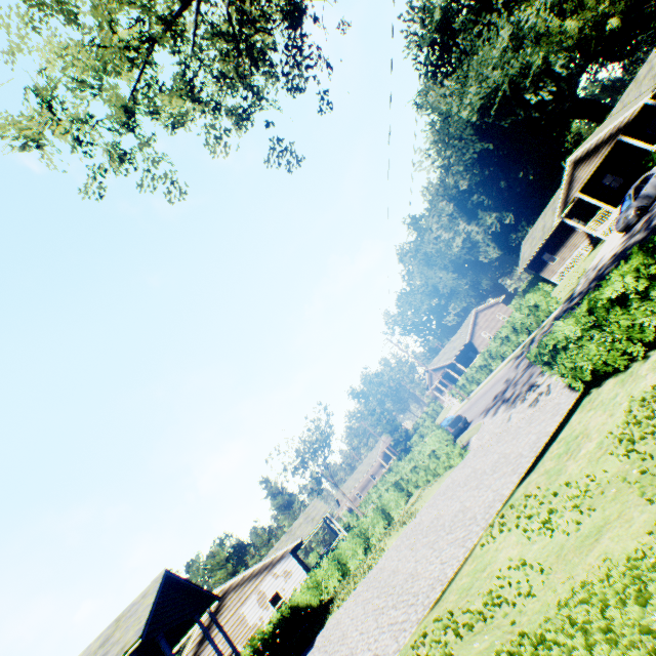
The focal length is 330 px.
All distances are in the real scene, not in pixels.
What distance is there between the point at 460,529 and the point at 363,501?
196 feet

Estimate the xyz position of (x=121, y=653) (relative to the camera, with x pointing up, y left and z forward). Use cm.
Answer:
(-1010, 641, 1018)

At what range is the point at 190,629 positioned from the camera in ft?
60.2

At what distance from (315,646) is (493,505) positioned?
10.1 meters

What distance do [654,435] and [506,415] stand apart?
450 inches

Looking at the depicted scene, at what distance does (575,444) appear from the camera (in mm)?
7840

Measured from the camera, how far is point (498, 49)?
42688 millimetres

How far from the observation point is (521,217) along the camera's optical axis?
173 feet

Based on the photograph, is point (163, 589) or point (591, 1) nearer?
point (163, 589)

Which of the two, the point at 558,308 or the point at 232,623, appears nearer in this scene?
the point at 232,623

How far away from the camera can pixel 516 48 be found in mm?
40906

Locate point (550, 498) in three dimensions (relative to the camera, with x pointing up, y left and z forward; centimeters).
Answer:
(-343, -448, 659)

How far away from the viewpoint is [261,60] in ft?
44.9

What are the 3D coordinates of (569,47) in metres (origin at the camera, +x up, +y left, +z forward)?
(31.33, -26.98, 36.66)

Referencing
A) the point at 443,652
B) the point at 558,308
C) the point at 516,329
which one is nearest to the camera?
the point at 443,652

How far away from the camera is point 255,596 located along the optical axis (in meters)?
23.8

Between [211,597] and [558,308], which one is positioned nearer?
[211,597]

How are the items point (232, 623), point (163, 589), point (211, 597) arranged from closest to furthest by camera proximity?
point (163, 589), point (211, 597), point (232, 623)

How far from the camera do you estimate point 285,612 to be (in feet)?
72.0

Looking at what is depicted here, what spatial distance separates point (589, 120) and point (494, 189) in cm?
1477

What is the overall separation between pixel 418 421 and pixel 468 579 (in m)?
63.7

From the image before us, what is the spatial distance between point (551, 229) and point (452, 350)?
20.5 m

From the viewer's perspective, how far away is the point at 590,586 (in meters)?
3.91
